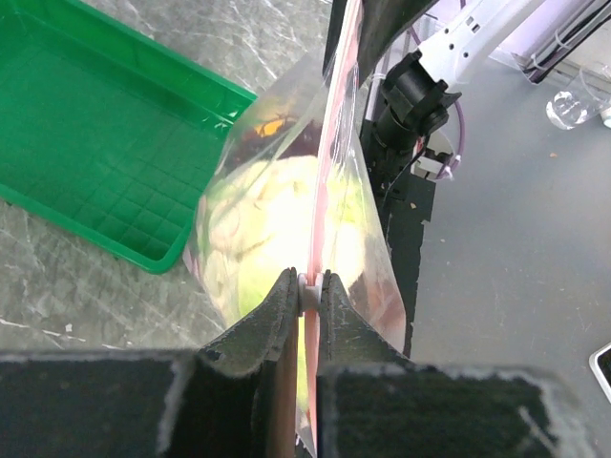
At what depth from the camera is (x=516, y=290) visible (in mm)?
564

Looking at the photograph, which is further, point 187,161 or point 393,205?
point 393,205

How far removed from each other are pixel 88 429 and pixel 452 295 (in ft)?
1.82

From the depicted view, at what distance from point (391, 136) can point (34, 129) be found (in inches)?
17.23

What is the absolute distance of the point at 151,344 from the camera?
44.3 centimetres

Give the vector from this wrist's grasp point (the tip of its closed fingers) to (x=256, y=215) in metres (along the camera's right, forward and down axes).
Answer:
(-0.030, 0.079, -0.026)

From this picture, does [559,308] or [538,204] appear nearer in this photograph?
[559,308]

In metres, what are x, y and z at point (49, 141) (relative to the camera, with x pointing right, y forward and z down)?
(-0.298, 0.497, -0.102)

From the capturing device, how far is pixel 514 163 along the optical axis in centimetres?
64.9

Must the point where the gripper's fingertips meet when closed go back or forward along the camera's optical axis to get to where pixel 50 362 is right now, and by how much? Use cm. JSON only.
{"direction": "back", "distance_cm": 11.4}

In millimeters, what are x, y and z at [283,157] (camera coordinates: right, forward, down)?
(-12, 220, -38)

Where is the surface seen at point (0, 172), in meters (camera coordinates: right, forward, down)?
(-0.335, 0.471, -0.062)

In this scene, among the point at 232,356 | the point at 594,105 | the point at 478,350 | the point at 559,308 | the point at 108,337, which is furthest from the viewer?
the point at 594,105

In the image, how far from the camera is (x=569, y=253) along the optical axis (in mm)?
611

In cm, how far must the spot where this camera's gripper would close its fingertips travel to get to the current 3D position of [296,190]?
7.6

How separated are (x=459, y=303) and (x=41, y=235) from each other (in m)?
0.51

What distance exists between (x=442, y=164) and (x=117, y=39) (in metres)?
0.46

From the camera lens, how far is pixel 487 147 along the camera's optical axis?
64.8 cm

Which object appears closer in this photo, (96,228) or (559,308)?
(96,228)

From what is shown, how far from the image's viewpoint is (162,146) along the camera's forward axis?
0.53m

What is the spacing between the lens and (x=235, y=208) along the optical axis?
23.9cm

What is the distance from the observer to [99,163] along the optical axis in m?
0.50

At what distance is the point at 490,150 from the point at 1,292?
67.0 centimetres

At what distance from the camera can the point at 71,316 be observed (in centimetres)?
43.7

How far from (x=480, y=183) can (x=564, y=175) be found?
6.96 inches

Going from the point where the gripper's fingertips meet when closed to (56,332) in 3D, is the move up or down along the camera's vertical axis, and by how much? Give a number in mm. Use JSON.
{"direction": "down", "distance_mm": 86}

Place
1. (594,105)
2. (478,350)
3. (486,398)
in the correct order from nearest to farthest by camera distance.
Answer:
(486,398), (478,350), (594,105)
